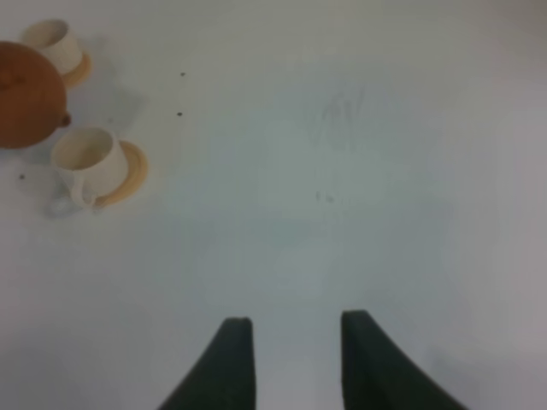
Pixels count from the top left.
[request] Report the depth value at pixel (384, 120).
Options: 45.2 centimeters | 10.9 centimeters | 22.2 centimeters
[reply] 45.2 centimeters
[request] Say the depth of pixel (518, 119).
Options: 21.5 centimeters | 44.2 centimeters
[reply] 44.2 centimeters
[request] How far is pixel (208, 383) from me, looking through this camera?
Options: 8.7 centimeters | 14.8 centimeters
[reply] 8.7 centimeters
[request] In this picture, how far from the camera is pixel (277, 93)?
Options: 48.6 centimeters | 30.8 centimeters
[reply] 48.6 centimeters
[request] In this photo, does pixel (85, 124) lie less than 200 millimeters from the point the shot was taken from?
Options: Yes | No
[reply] No
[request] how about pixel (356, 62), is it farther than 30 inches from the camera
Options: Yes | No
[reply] No
